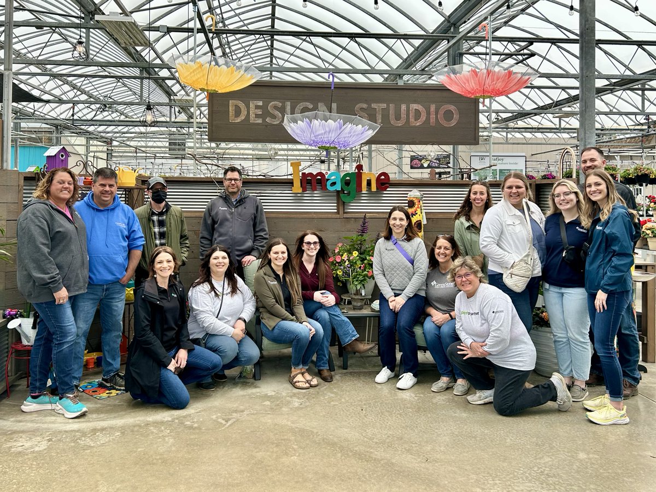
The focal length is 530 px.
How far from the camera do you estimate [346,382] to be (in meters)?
4.10

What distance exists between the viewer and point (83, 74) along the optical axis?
42.3 feet

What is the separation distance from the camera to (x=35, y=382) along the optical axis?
3.46m

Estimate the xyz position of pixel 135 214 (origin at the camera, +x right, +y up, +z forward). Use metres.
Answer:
(-1.50, 0.25, 4.10)

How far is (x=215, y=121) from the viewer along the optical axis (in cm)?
505

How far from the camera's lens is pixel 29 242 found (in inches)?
126

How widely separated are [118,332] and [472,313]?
2575mm

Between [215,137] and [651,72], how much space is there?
1202cm

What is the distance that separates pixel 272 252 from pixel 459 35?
7737 millimetres

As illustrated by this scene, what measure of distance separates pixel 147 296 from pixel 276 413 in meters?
1.14

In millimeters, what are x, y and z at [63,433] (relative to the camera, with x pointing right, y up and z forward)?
(-1542, -1093, 3070)

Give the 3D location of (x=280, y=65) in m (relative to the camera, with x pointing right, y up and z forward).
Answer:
(-1.53, 5.84, 17.06)

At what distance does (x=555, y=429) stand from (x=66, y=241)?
326cm

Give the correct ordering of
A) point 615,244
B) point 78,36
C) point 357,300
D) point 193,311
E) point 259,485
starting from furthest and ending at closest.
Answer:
point 78,36 → point 357,300 → point 193,311 → point 615,244 → point 259,485

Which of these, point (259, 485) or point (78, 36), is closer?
point (259, 485)

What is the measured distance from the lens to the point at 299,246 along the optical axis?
4359 millimetres

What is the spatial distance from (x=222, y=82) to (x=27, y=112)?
14.6 metres

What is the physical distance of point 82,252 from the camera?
3.51 m

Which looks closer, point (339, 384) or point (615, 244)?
point (615, 244)

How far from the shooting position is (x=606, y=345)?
323 cm

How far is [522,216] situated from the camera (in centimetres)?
374

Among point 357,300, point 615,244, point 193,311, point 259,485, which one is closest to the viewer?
point 259,485

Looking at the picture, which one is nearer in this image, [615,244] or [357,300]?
[615,244]
